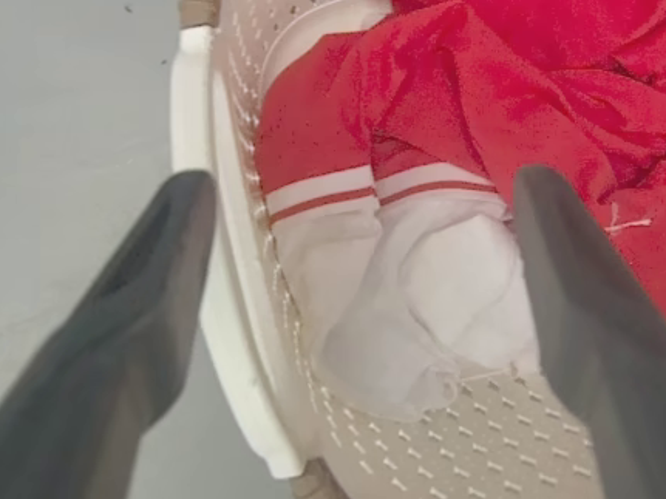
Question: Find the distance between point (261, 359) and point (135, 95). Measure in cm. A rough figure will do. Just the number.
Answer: 18

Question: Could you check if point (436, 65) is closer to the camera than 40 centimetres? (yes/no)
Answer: yes

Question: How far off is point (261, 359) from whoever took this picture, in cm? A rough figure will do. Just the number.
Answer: 22

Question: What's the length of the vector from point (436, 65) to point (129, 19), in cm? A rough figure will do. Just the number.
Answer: 15

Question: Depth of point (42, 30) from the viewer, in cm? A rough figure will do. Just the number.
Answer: 34

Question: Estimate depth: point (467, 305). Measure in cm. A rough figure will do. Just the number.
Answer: 30

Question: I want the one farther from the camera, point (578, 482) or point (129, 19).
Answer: point (129, 19)

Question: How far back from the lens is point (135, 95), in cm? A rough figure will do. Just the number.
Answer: 35

